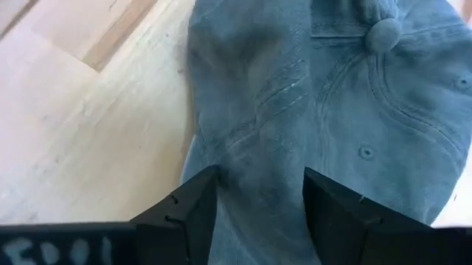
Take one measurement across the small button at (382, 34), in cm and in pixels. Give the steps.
Physical size: about 1.4 cm
Opposite edges: (373, 25), (394, 46)
Size in the image = sqrt((394 - 373)^2 + (46 - 25)^2) = 30 px
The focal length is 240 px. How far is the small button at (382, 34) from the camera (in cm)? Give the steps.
Depth = focal length * physical size / size in the image = 240 * 1.4 / 30 = 11.2 cm
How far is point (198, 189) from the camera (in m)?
0.080
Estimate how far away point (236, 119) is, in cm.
10.4
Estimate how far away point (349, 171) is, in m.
0.129
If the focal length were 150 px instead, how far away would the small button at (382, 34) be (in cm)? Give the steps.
Depth = focal length * physical size / size in the image = 150 * 1.4 / 30 = 7.0 cm
